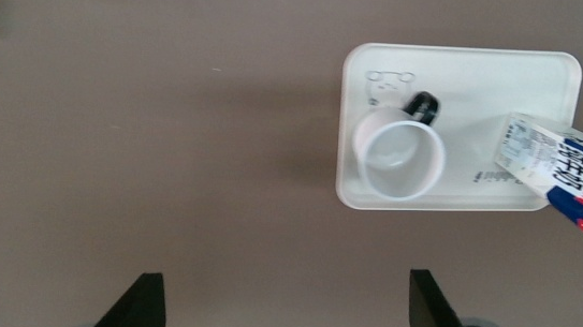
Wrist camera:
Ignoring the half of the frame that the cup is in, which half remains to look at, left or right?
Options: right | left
left
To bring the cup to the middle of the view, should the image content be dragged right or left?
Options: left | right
left
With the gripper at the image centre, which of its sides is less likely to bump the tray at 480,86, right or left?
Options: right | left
left
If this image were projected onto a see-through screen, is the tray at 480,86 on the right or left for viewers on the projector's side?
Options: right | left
right
